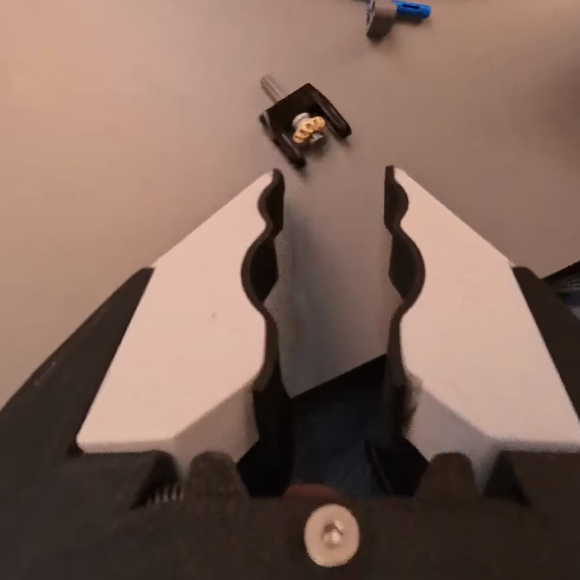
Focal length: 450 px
<question>Between the spot at pixel column 196, row 102 and the spot at pixel column 557, row 110, how far is it? (in centimeters)</question>
<answer>Approx. 14.4 centimetres.</answer>
<question>how far between the spot at pixel column 469, row 161 and the spot at pixel column 478, row 18
(in centimeters)</question>
<answer>Approx. 6.0 centimetres.</answer>
<question>I'd like the distance from the camera to the spot at pixel column 313, row 539. (in centimeters)</question>
<answer>Approx. 5.6 centimetres.</answer>
<question>Depth of the spot at pixel column 531, row 442 from the viewer? (in centimeters)</question>
<answer>Approx. 6.3 centimetres.</answer>
